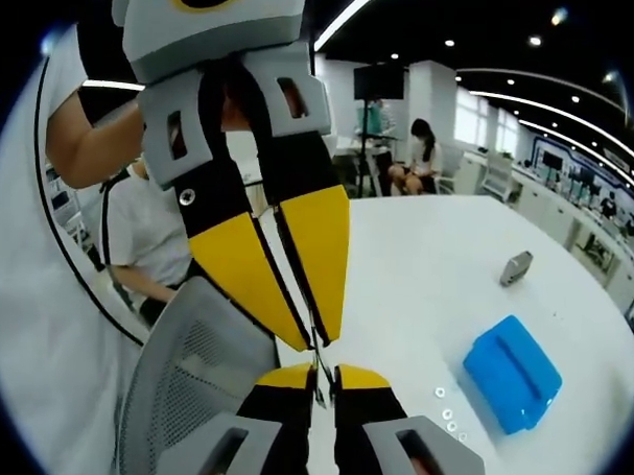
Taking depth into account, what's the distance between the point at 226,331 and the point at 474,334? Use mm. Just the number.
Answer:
381
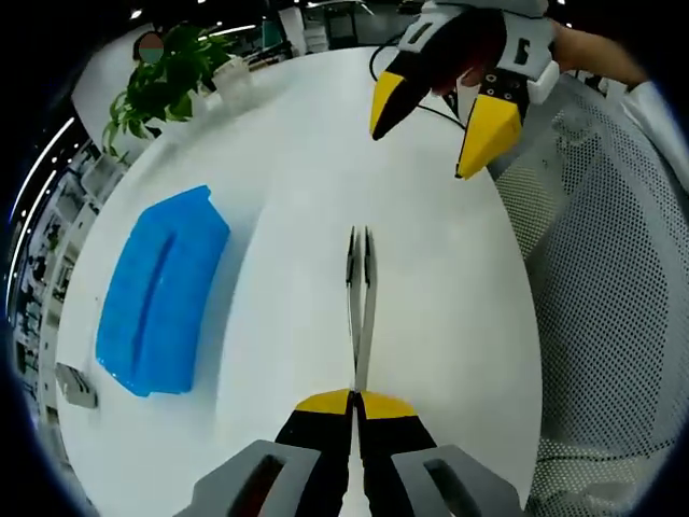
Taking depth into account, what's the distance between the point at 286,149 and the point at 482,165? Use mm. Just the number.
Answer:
238
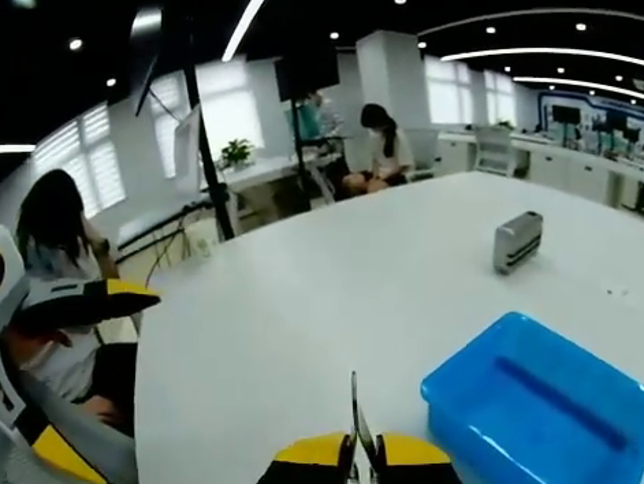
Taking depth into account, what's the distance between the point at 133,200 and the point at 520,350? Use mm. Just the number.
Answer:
4452
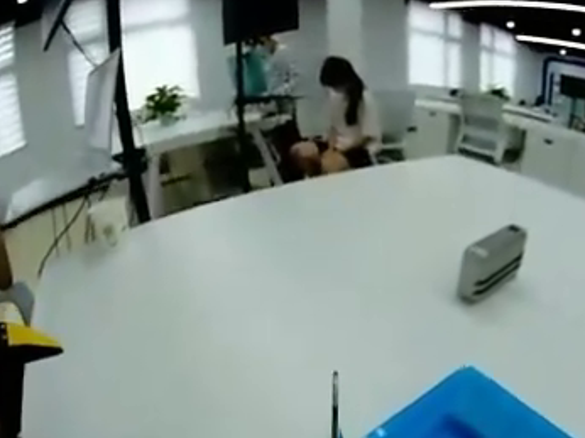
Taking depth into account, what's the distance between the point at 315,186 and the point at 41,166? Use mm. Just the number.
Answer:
3934
